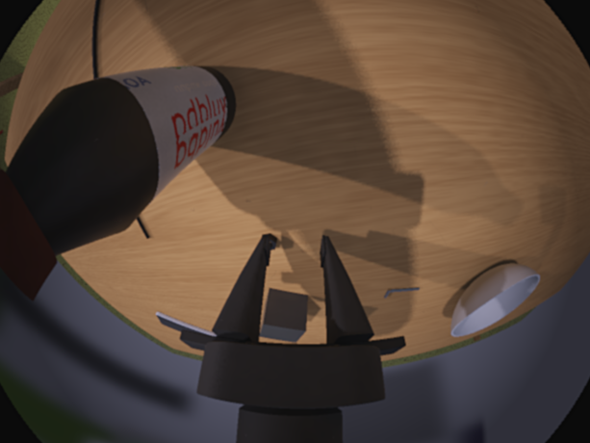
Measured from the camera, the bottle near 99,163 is 3.0 cm away.
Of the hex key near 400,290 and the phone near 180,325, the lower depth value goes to the hex key.
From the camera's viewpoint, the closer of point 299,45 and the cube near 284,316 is point 299,45.
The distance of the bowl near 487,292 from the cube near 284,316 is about 22.6 cm.
